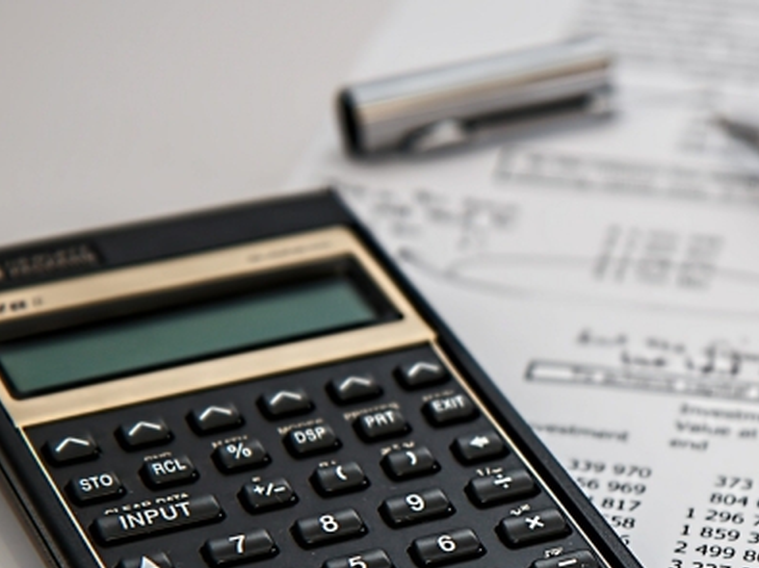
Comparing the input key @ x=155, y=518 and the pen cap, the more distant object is the pen cap.
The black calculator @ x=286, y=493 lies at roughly 0.376 m from the camera.
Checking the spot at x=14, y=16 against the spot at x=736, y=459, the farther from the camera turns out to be the spot at x=14, y=16.
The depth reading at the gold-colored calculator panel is 0.420 m.
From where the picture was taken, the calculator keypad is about 0.369 m away.
